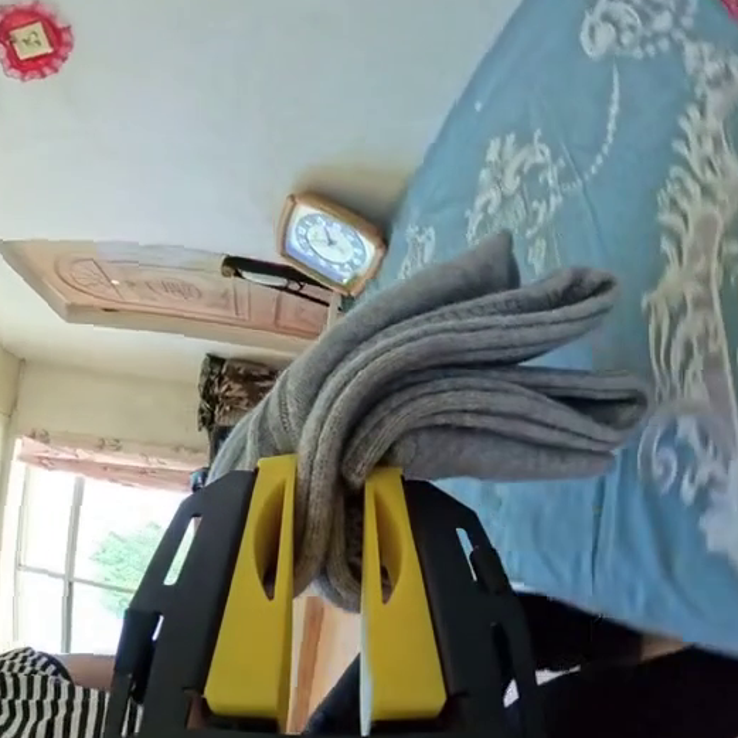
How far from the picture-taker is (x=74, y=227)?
4.166 feet

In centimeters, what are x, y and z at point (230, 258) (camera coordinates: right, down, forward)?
(-57.2, -48.8, 162.1)

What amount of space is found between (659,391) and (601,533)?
126 mm

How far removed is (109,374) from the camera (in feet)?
9.99

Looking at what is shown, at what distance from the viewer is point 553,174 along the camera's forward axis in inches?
18.71

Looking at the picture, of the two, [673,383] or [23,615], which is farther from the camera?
[23,615]

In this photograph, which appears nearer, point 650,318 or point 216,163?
point 650,318

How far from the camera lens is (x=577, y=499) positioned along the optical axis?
0.32 meters

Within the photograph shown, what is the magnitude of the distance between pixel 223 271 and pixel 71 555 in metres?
3.21

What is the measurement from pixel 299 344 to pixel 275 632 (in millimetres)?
2517

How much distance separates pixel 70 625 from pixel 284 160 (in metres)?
4.25

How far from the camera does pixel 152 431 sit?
304.7 cm

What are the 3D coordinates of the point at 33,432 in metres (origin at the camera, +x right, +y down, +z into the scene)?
(-2.988, 0.394, 2.725)

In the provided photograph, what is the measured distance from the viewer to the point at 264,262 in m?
1.61

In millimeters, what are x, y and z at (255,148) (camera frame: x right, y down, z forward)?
(-289, -624, 1009)

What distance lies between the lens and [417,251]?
95.0 centimetres

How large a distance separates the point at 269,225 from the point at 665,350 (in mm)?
1323

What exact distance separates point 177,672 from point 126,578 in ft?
12.95

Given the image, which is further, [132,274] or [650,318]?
[132,274]

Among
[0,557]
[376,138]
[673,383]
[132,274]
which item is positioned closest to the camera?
[673,383]

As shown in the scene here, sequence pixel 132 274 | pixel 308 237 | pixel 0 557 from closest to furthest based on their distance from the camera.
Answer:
pixel 308 237 → pixel 132 274 → pixel 0 557

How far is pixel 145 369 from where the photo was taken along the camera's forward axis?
3.01 metres

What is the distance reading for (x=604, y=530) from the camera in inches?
11.15
